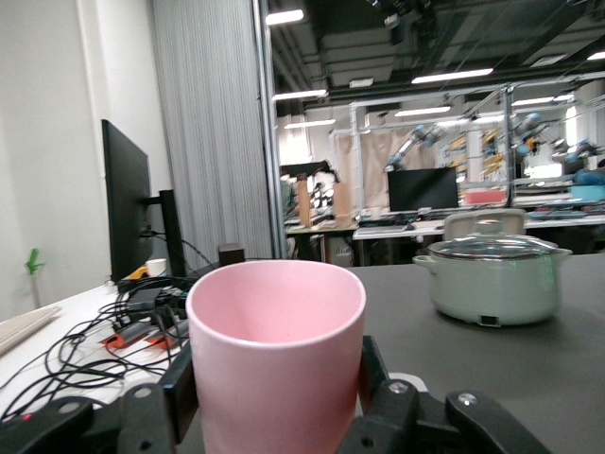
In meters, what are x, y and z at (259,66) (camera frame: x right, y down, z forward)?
(-0.170, -0.605, 1.345)

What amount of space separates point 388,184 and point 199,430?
2.56 metres

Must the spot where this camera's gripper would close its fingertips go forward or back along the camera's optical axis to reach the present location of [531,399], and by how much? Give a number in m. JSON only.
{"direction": "forward", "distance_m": 0.291}

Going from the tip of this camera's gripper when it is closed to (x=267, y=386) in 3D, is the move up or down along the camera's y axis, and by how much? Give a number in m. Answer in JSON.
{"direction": "up", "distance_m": 0.020}

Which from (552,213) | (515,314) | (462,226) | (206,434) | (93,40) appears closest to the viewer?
(206,434)

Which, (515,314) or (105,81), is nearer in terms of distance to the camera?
(515,314)

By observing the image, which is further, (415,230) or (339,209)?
(339,209)

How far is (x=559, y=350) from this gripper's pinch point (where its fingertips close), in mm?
601

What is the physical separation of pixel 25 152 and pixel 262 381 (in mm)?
2747

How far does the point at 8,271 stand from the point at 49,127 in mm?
887

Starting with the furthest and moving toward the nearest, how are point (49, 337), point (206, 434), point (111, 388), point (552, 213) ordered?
point (552, 213) → point (49, 337) → point (111, 388) → point (206, 434)

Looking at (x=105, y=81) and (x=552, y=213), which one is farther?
(x=552, y=213)

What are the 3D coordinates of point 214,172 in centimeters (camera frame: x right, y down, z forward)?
(-65.1, -41.5, 260.7)

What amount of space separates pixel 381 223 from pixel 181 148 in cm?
156.4

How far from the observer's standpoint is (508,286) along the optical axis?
658mm

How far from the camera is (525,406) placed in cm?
44.4

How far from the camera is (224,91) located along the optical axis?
2555 millimetres

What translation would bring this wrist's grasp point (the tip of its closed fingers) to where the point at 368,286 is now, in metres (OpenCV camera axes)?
(0.194, 0.099, 0.910)

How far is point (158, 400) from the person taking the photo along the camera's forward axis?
0.11 meters

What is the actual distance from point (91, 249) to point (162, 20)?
168.7cm

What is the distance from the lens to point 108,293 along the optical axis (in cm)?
127.7

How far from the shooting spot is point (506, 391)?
47.9 cm

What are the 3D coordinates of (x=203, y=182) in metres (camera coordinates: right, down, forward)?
(-0.731, -0.350, 2.625)

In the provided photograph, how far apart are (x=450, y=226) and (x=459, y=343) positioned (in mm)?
1481

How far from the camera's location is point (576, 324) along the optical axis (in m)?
0.67

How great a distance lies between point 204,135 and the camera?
2595 mm

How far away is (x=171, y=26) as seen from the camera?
8.488 ft
